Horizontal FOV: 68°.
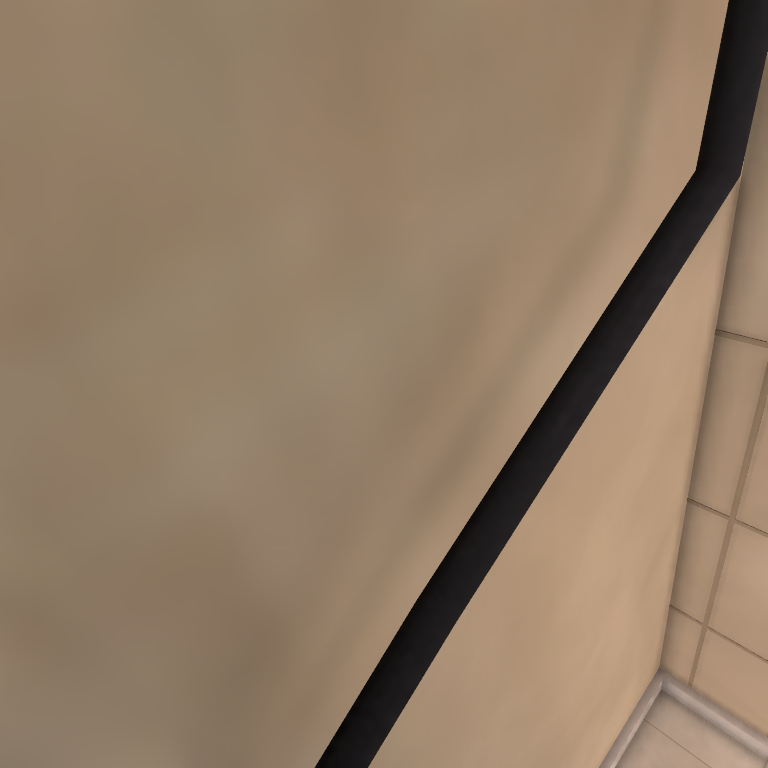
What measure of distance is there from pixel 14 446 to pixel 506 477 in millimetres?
253

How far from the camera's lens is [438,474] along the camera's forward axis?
0.444 meters

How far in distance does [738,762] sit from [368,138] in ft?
5.842

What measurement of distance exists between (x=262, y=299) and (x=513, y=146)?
0.688 feet

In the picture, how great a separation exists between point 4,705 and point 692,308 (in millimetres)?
790

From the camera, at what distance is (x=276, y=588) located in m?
0.357

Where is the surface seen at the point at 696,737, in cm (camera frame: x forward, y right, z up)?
(146.2, 81.0, -91.6)

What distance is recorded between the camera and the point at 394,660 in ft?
1.091

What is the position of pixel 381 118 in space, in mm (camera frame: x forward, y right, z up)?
(293, -1, 138)

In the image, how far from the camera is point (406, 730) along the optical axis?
0.559 metres

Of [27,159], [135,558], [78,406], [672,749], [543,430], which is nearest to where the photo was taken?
[27,159]

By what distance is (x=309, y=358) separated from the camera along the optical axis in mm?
313

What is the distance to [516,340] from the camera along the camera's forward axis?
0.459 m

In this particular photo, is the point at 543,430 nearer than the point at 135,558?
No

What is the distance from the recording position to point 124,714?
30.6cm

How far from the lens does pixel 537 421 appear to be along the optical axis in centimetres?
35.1

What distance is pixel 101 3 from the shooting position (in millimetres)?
195

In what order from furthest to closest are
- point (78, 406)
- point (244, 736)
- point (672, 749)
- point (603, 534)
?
1. point (672, 749)
2. point (603, 534)
3. point (244, 736)
4. point (78, 406)

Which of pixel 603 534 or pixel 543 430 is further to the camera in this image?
pixel 603 534

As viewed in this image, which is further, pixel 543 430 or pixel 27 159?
pixel 543 430

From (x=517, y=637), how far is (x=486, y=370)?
0.414 meters

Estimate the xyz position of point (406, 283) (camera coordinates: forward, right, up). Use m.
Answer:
(0.347, 0.014, 0.062)

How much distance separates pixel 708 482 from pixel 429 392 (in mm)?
860
